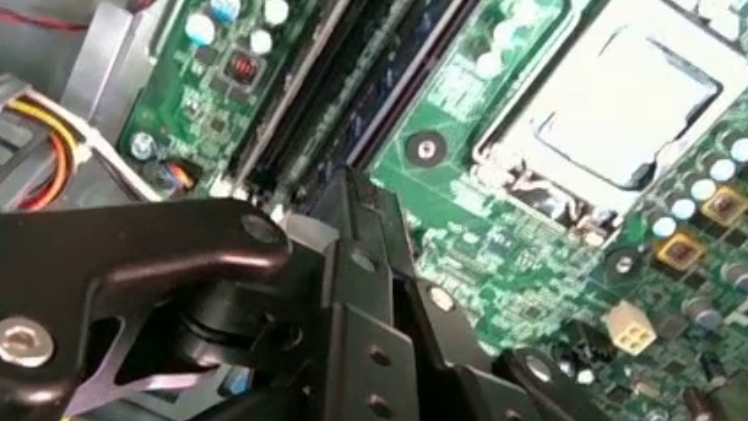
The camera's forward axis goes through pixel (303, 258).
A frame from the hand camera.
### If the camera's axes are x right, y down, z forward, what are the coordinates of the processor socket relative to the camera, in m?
0.088, -0.048, 0.185

